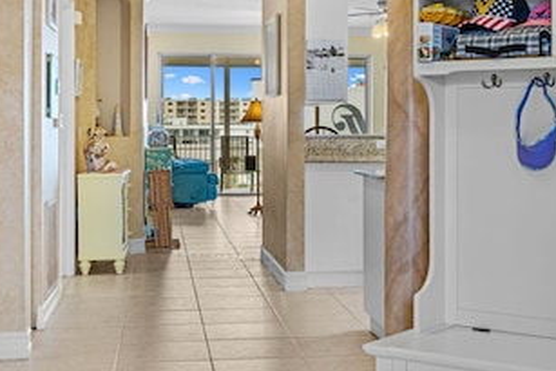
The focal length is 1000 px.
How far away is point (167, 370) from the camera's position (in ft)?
16.5

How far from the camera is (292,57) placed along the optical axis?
24.3 feet

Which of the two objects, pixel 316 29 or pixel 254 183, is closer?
pixel 316 29

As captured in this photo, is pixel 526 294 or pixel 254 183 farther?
pixel 254 183

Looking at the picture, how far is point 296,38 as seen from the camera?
742cm

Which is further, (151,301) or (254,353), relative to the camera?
(151,301)

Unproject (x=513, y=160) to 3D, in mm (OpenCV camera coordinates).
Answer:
(815, -88, 3462)

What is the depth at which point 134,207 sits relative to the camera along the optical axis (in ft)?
31.6

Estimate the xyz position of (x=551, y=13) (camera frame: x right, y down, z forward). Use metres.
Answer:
(0.87, -0.55, 3.16)

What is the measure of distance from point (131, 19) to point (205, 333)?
14.6 ft

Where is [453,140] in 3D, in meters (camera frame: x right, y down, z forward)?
(0.63, -0.16, 3.58)

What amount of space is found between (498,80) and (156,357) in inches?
104

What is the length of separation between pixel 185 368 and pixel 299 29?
3201mm

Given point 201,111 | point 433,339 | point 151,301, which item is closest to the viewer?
point 433,339

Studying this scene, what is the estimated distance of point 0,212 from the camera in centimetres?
525

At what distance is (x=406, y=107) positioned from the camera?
378 cm

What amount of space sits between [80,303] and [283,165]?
1811 millimetres

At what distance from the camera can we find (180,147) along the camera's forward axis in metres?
15.6

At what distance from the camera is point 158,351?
5.42 metres

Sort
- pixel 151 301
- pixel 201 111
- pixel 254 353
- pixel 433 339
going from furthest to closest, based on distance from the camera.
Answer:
1. pixel 201 111
2. pixel 151 301
3. pixel 254 353
4. pixel 433 339

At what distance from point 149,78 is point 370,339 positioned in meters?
10.2

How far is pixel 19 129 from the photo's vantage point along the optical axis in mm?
5242

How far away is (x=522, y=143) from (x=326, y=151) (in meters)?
4.06
